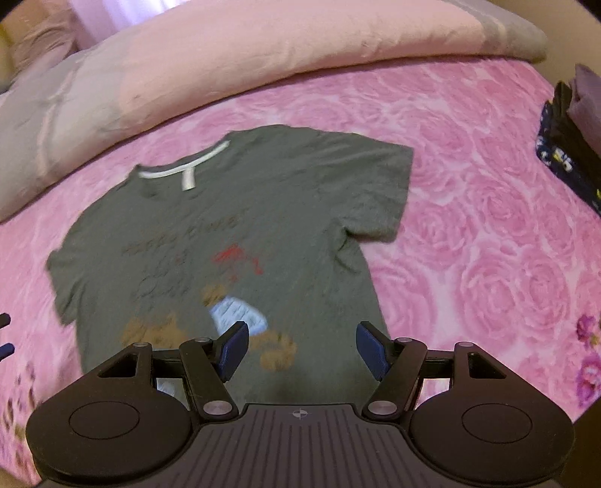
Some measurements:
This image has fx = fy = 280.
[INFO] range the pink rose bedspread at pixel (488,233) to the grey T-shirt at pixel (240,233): 345 mm.
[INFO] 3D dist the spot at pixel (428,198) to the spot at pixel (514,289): 177 mm.
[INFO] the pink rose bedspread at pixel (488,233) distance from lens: 318 mm.
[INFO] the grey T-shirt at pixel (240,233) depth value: 368 mm.
